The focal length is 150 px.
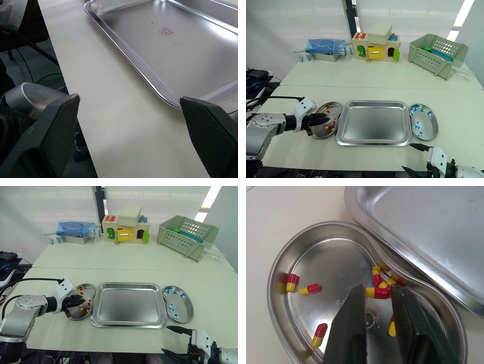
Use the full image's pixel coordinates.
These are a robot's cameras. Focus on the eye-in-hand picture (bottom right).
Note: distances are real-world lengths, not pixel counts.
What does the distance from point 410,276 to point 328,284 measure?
0.271 ft

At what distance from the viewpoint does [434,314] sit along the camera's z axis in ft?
0.430

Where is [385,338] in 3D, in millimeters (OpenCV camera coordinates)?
(18, 58, 134)

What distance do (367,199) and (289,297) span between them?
0.461 ft

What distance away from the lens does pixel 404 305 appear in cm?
7.0

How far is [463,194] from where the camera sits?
0.175m

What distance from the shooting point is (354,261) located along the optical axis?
155 millimetres

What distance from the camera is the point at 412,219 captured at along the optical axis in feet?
0.560

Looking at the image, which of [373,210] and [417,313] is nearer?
[417,313]

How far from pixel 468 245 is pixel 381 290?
0.378 feet

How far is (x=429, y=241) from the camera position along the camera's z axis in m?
0.160

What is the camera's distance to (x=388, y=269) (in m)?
0.134

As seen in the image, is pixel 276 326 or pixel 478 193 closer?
pixel 276 326

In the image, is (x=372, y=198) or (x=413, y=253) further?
(x=372, y=198)

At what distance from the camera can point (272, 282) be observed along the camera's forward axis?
0.135m

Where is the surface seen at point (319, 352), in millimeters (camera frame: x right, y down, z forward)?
(-42, 70, 128)

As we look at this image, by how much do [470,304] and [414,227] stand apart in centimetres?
9.7
